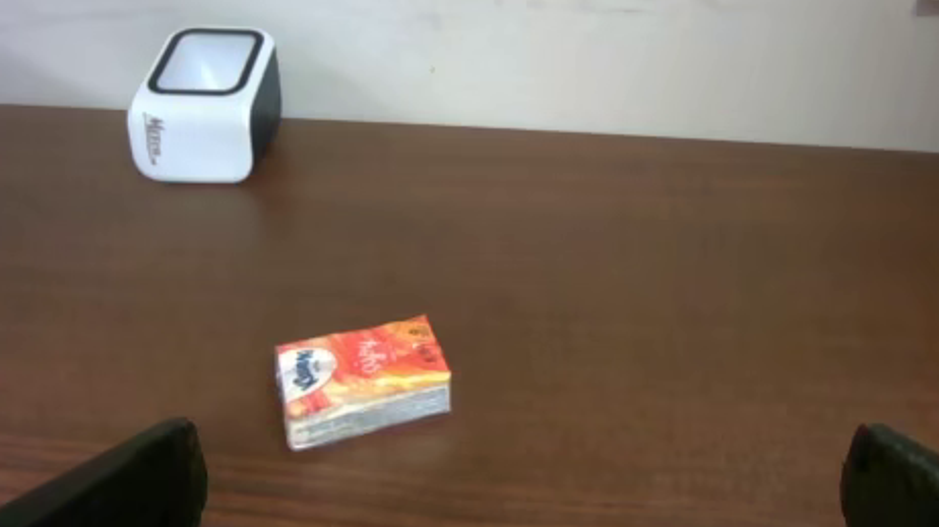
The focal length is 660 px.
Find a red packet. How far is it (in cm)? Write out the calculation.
Position in the image: (360, 377)
Edges: (284, 399), (443, 359)
Size in pixels = √((443 - 284)² + (399 - 359)²) = 164 px
Physical size ≈ 7.2 cm
Depth = focal length × physical size / size in pixels = 660 × 7.2 / 164 = 29.0 cm
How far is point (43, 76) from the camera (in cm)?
62.0
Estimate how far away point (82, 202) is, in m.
0.475
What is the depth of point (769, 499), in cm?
28.5
